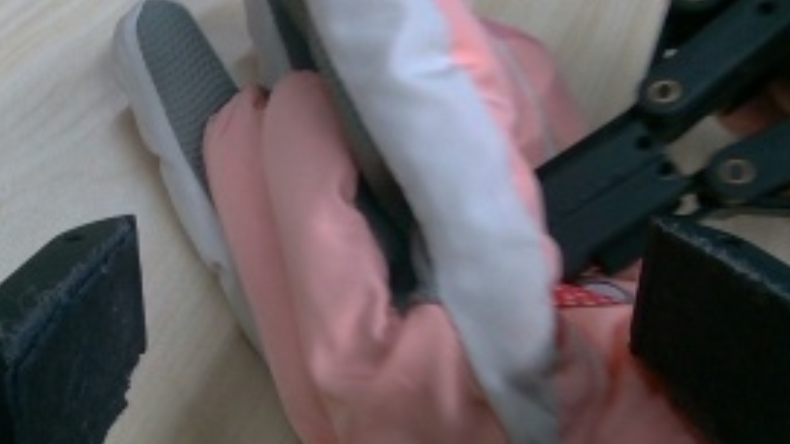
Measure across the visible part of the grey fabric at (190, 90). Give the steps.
True size ≈ 1.7 cm
Edge pixels: (163, 102), (228, 75)
Size in the image = √((228 − 163)² + (102 − 75)²) = 70 px
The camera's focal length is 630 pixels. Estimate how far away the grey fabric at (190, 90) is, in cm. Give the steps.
Distance = focal length × true size ÷ size in the image = 630 × 1.7 ÷ 70 = 15.3 cm
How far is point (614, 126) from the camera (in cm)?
13.0
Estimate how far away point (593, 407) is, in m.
0.090
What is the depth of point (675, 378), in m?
0.085
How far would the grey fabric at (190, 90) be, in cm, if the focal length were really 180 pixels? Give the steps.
Distance = focal length × true size ÷ size in the image = 180 × 1.7 ÷ 70 = 4.4 cm
